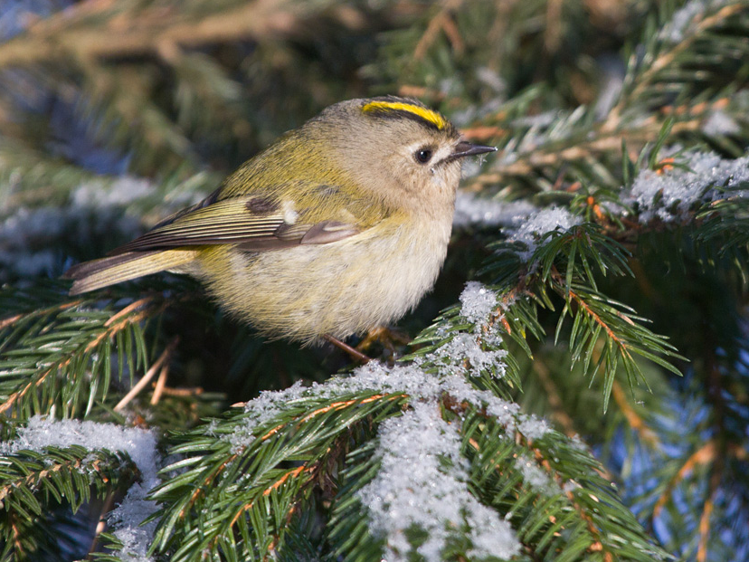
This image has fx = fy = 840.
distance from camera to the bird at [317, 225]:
15.9 cm
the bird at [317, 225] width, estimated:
4.0 cm
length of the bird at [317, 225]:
8.5 cm
